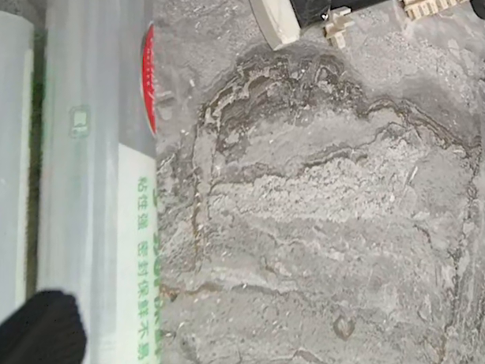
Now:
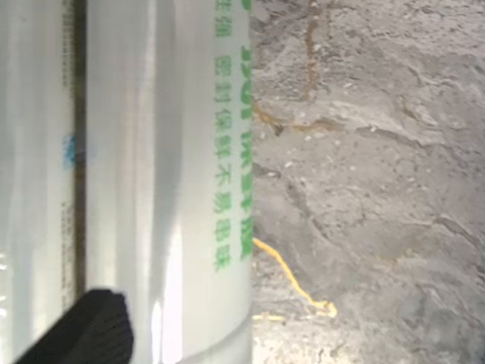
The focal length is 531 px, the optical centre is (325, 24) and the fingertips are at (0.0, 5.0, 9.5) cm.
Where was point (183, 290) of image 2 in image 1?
out of view
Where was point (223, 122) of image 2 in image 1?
[143, 290]
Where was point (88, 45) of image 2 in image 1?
[43, 246]
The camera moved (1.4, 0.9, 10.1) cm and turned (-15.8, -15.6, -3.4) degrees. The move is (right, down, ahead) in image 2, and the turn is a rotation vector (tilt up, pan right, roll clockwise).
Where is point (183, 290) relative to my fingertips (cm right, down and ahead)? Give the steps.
Match in image 1: out of view, so can't triangulate
Estimated depth ~ 14.1 cm
Right of the camera ~ -3.8 cm
Down from the camera ~ 6.6 cm
Offset = (right, down, depth) - fingertips = (-3.8, 6.6, 14.1) - (0.0, 5.0, 9.5) = (-3.8, 1.6, 4.6) cm
Between the fingers? no
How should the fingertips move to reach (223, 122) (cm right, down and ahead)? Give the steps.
Match in image 1: (143, 290)
Lens distortion: small
With the camera's turn undone = (143, 290) rotated by (15.8, 15.6, 3.4) degrees = (294, 111)
Parallax in x = 294 - 223 = 71 px
Pixels from centre = 294 - 325 = -31 px
Depth = (focal length * move right - pixels from centre * move ahead) / parallax = (531 * 1.4 - (-31) * 10.1) / 71 = (743.4 - (-313.1)) / 71 = 1056.5 / 71 = 14.9 cm
Right of the camera ~ -2.9 cm
Down from the camera ~ 2.6 cm
Offset = (right, down, depth) - fingertips = (-2.9, 2.6, 14.9) - (0.0, 5.0, 9.5) = (-2.9, -2.4, 5.4) cm
Between the fingers? no
